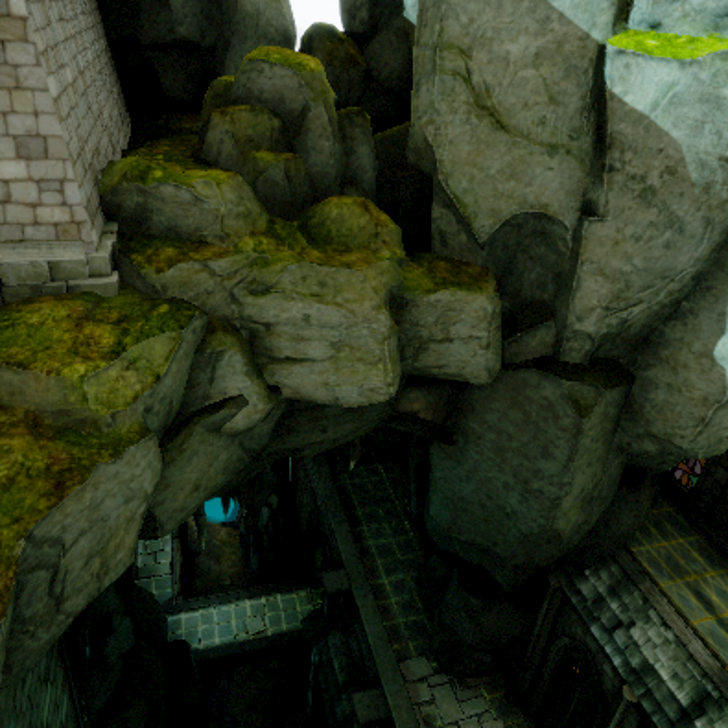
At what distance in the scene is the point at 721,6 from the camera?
9.71 metres

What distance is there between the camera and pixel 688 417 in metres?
12.5

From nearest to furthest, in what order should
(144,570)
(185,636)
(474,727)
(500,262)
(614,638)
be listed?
(500,262), (614,638), (474,727), (185,636), (144,570)

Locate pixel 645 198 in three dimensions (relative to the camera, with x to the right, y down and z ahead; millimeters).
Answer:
(5126, -3075, 10700)

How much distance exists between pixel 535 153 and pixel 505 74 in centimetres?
167

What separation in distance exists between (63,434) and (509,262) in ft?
30.5

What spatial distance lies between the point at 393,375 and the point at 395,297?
164cm

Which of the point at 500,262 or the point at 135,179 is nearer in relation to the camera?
the point at 135,179

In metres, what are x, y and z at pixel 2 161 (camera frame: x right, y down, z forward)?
(-5.93, -3.35, 9.19)

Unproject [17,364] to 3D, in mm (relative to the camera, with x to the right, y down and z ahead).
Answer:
(-5071, -36, 8474)

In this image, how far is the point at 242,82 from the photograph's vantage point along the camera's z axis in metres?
13.3

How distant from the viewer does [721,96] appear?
31.1ft

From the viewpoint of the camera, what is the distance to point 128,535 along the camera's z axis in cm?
859

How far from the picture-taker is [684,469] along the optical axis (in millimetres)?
31181

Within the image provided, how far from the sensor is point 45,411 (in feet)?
27.2

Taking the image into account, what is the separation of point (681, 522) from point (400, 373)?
11019mm

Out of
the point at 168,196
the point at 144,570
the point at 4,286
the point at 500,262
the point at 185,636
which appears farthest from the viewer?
the point at 144,570

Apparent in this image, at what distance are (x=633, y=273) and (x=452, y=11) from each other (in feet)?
20.7

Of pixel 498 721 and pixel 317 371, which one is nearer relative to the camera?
pixel 317 371

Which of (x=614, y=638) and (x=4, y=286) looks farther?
(x=614, y=638)

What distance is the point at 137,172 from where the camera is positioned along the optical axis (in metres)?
11.2

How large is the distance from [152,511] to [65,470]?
2.56 m

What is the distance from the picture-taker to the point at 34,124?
29.9ft
